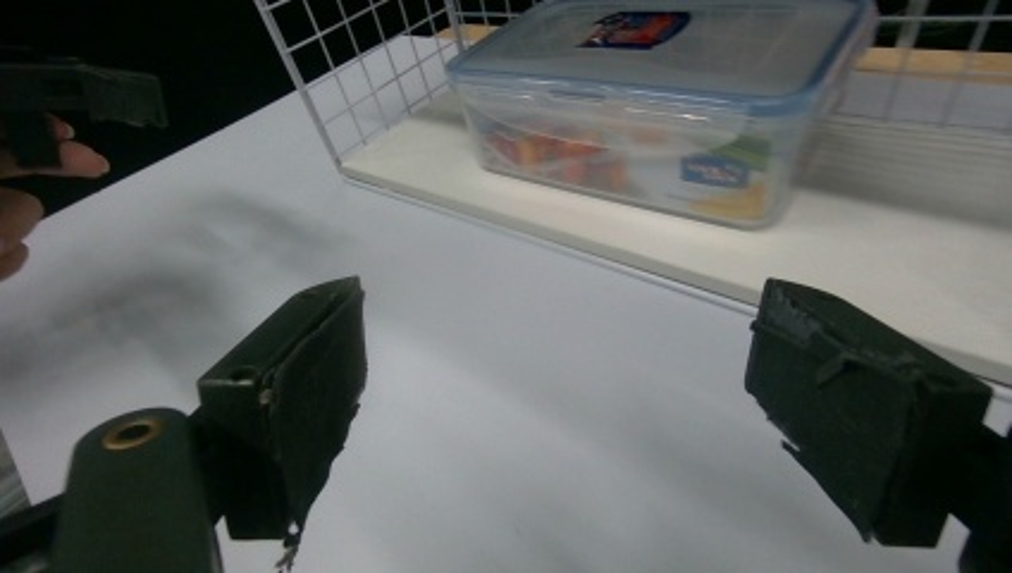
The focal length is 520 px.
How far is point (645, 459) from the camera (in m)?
0.190
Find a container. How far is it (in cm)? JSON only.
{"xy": [645, 103], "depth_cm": 22.3}
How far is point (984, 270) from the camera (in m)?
0.204
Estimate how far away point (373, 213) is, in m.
0.350
